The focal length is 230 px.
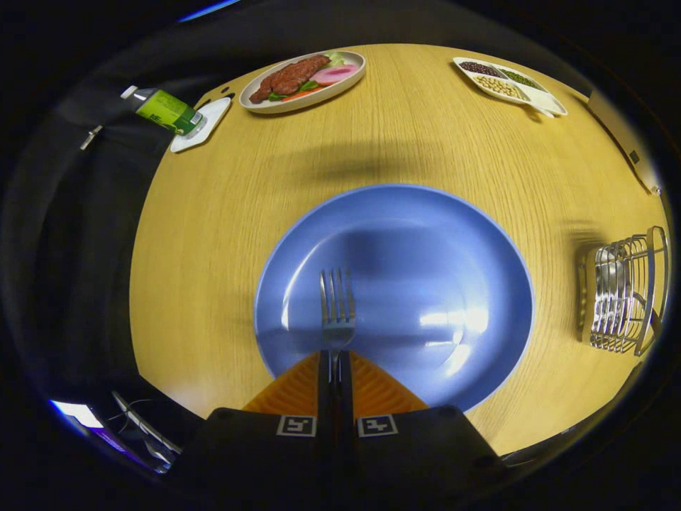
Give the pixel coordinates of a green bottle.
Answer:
(165,110)

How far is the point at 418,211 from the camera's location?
0.165m

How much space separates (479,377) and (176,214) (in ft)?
1.361

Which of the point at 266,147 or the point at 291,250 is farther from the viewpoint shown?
the point at 266,147

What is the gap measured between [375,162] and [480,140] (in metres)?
0.114

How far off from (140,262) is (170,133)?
2.097 ft

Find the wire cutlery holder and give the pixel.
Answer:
(626, 294)

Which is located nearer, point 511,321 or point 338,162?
point 511,321

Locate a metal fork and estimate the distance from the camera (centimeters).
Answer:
[338,306], 17.1 centimeters

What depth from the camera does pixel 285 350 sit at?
0.552 ft

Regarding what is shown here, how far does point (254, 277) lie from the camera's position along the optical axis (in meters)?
0.213

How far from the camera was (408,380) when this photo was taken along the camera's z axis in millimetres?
149

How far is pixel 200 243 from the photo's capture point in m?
0.246

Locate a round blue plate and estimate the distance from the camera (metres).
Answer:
(445,284), 0.156 metres

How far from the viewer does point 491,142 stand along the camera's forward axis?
16.8 cm

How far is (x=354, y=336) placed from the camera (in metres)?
0.166

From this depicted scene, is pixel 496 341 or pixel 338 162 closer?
pixel 496 341

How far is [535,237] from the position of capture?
144mm

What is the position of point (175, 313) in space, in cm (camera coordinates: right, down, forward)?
(-21.9, 8.6, 24.4)

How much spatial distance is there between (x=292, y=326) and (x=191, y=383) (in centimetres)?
21.4

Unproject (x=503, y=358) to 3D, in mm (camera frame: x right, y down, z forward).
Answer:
(119, 84, 122)
